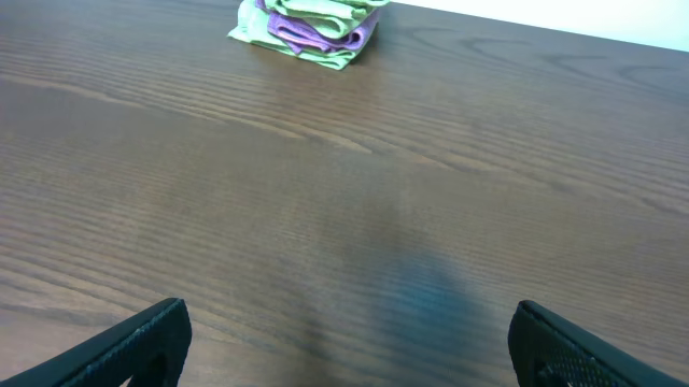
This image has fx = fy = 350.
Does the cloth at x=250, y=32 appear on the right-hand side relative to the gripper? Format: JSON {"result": false}
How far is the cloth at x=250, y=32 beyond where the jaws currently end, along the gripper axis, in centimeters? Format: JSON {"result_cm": 38.8}
